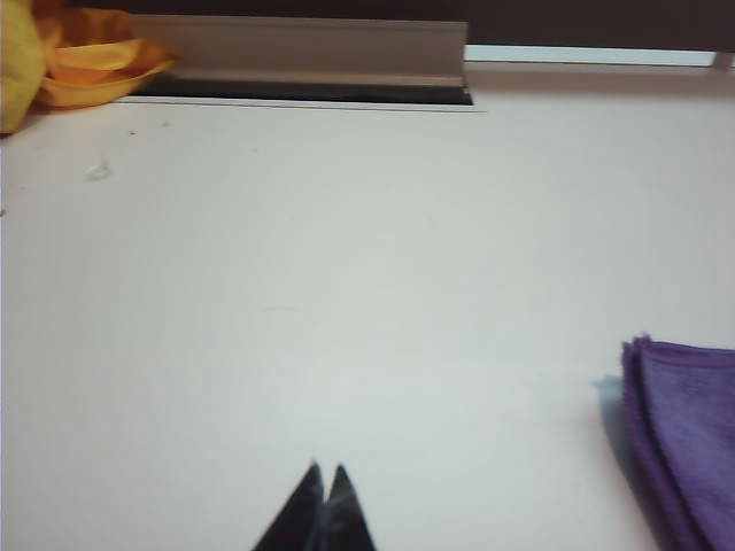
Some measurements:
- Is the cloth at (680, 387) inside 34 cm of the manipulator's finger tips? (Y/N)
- Y.
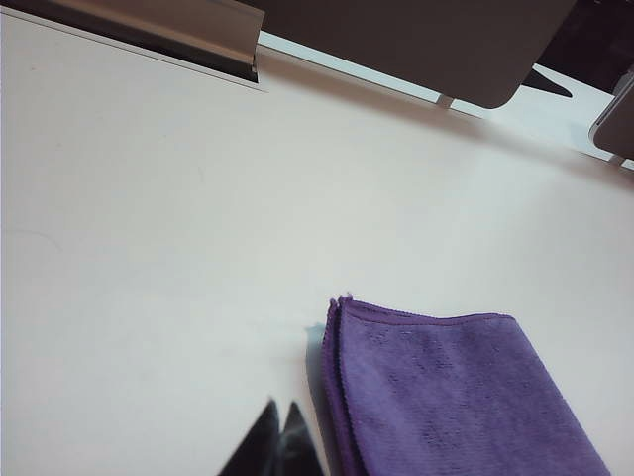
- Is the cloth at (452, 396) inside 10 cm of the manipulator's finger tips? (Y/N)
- N.
